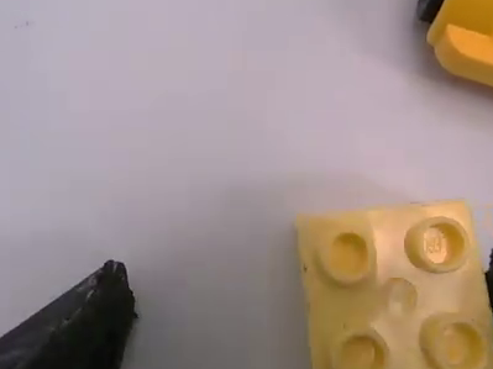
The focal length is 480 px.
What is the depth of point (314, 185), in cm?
10.8
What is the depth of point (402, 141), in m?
0.111
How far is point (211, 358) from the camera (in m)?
0.097
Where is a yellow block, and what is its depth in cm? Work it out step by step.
Pixel: (398, 304)
Opposite edges: (309, 320), (488, 302)
Apparent size = √((488 - 309)² + (320 - 302)²) = 180 px
Real size ≈ 3.0 cm
Distance from the camera = focal length × real size / apparent size = 480 × 3.0 / 180 = 8.0 cm
